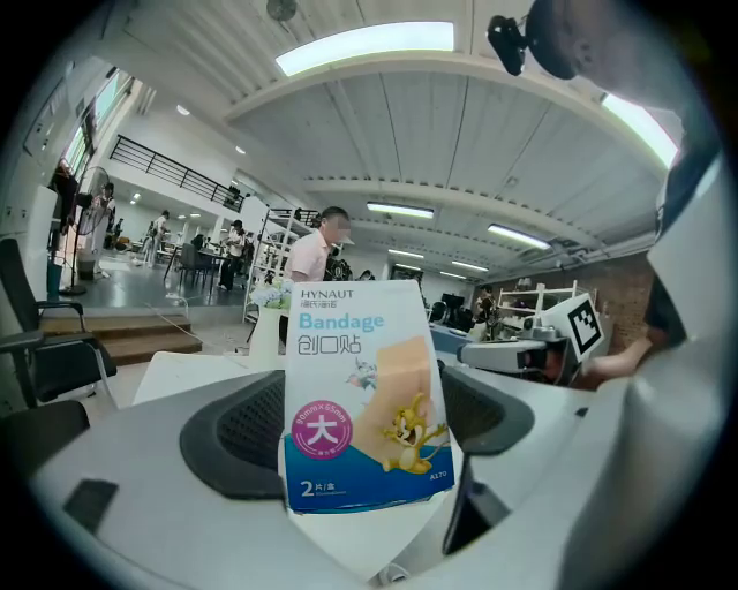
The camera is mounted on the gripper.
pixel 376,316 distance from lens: 9.8 cm.
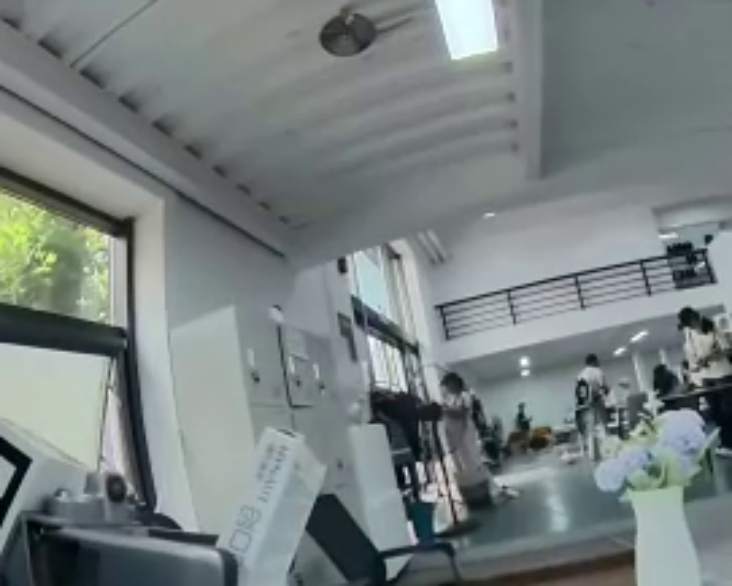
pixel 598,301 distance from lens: 313.0 cm.
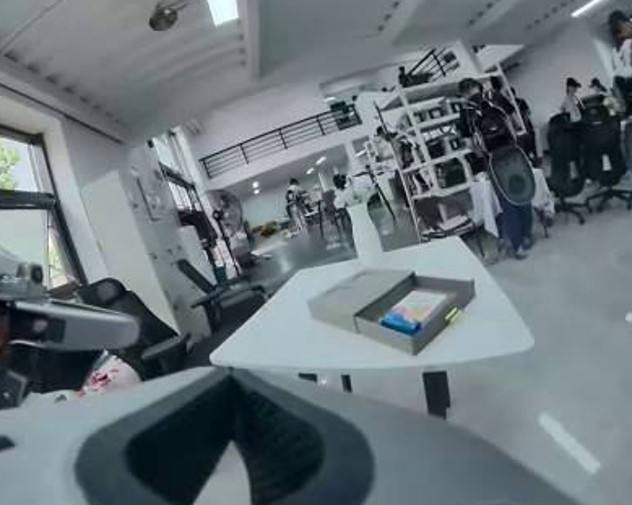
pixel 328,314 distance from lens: 59.1 cm.
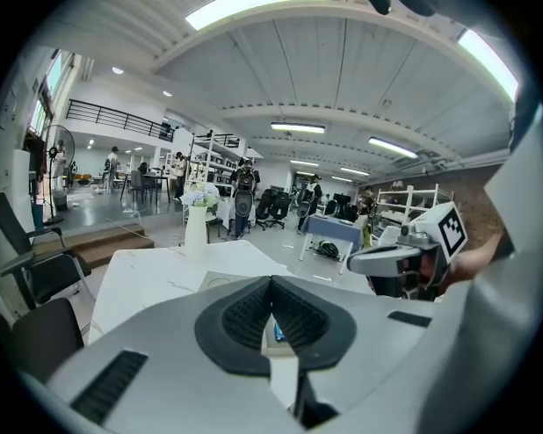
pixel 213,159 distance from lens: 247.0 cm.
